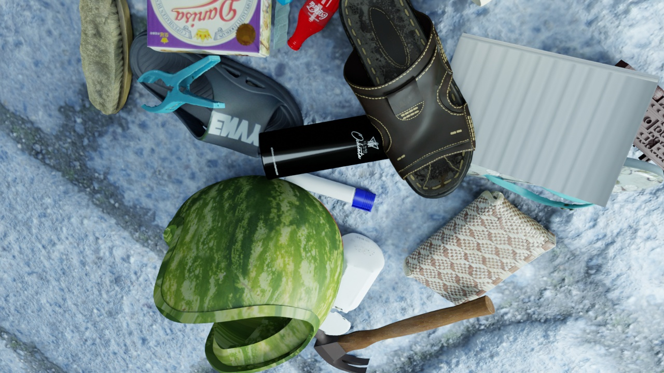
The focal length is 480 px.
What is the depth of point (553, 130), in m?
0.532
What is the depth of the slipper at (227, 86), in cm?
63.0
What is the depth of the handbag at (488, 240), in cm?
67.8
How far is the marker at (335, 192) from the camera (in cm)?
69.1
